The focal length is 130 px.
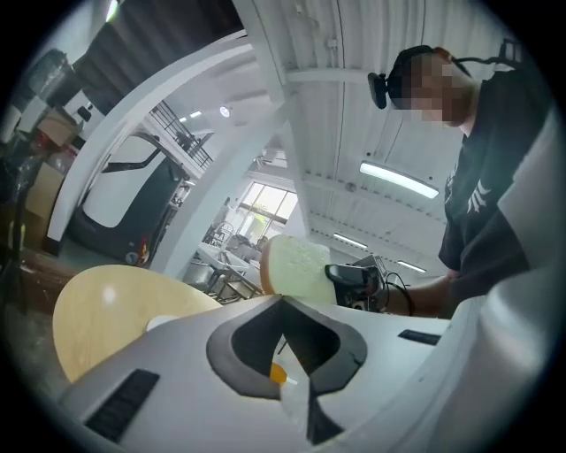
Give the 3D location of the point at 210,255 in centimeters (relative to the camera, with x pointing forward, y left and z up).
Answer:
(95.2, 56.7, -22.3)

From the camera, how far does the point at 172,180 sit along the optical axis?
3.017 ft

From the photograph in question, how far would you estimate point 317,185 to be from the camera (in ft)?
8.242

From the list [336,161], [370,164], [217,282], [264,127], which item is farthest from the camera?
[336,161]

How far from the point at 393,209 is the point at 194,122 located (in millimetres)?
8404

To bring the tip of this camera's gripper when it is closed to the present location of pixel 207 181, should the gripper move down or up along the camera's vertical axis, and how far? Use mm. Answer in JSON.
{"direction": "up", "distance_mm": 402}

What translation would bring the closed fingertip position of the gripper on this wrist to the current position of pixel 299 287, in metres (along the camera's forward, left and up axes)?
(0.049, -0.013, -0.023)

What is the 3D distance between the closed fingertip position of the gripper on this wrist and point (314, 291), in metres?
0.080

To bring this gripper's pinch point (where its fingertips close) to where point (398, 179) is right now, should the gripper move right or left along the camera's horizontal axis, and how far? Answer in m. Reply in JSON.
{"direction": "right", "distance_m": 1.443}

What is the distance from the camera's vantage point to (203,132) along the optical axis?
5.510 metres

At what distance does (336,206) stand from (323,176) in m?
1.069

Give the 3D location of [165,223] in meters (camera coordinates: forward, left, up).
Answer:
(1.088, 1.174, 0.032)

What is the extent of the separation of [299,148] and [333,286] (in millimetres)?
2217

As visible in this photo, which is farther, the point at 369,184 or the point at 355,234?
the point at 355,234

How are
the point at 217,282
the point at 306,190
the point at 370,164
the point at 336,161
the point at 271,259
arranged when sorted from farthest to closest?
the point at 306,190, the point at 336,161, the point at 370,164, the point at 217,282, the point at 271,259

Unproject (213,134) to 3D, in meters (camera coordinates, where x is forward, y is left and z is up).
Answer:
(5.490, 3.482, 4.611)

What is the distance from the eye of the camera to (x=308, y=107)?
4.483 feet

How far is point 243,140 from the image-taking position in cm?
102.0

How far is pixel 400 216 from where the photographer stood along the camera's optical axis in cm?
226.8

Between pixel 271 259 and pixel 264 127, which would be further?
pixel 264 127

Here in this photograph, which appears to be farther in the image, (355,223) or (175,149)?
(175,149)

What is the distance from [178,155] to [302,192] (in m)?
5.462

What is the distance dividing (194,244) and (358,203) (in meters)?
2.994

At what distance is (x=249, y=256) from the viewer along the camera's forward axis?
8.303ft

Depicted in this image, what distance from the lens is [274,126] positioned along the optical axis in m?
1.210

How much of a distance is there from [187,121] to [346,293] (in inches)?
318.47

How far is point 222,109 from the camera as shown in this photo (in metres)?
4.007
